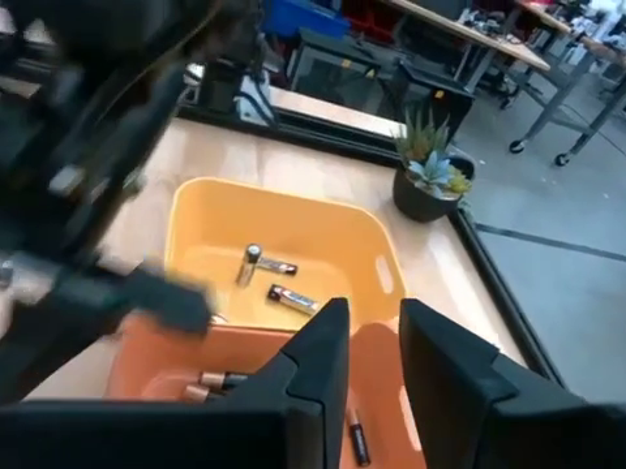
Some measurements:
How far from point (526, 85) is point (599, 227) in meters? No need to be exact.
1.5

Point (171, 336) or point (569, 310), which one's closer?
point (171, 336)

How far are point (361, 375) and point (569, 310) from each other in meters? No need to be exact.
2.1

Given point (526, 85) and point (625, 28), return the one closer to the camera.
point (625, 28)

